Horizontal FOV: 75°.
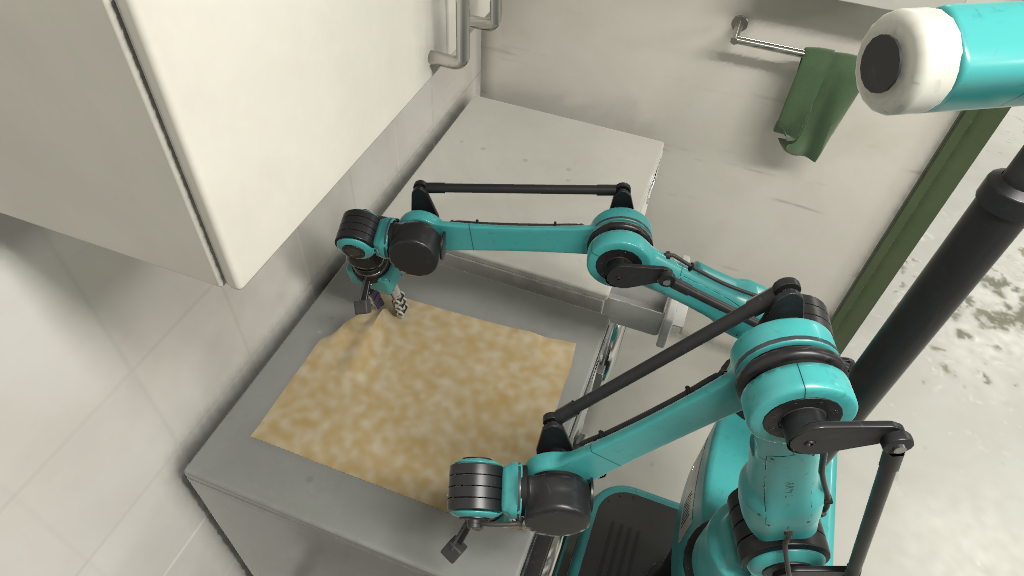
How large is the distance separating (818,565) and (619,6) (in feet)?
4.477

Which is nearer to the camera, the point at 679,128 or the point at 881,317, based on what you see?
the point at 679,128

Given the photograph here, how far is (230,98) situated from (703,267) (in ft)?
2.512

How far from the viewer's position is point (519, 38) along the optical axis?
1847 mm

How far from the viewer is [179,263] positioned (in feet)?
1.849

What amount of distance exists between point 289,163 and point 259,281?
0.673m

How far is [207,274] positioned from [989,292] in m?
3.015

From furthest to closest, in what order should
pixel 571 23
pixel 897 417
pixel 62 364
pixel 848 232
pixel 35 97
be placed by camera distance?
pixel 897 417, pixel 848 232, pixel 571 23, pixel 62 364, pixel 35 97

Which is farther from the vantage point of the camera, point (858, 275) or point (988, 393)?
point (988, 393)

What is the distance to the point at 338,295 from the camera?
1.361 m

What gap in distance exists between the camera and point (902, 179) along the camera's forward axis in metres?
1.740

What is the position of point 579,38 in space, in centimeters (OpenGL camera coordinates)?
(18.1, 67.0, -178.5)

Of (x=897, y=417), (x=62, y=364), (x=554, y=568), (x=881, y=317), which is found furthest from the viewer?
(x=881, y=317)

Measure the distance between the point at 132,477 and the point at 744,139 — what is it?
1.614 m

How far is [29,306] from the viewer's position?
2.503 feet

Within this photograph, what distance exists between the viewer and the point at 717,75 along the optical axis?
172.2cm

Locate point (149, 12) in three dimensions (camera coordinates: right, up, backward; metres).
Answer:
(-0.215, 0.163, -0.394)

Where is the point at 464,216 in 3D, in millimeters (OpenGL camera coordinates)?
(-110, 166, -1542)

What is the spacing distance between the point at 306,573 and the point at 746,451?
2.778 ft

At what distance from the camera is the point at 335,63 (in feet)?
1.965

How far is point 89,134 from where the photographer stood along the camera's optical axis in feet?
1.578

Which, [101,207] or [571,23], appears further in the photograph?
[571,23]

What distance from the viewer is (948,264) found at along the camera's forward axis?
713 mm
